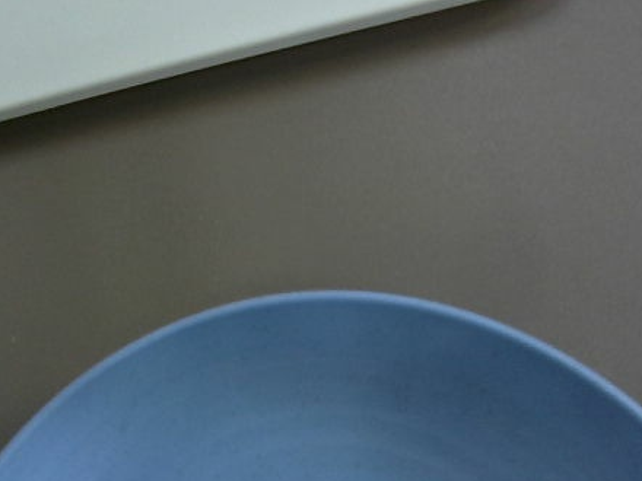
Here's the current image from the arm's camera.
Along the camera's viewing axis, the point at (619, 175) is 21.7 centimeters out.
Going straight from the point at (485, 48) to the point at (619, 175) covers 6.1 centimeters.
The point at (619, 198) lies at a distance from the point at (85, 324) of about 17.4 centimeters.
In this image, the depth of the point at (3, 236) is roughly 23.1 centimeters.
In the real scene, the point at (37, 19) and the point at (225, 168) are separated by 10.1 centimeters, point to point.
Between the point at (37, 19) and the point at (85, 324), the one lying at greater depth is the point at (37, 19).
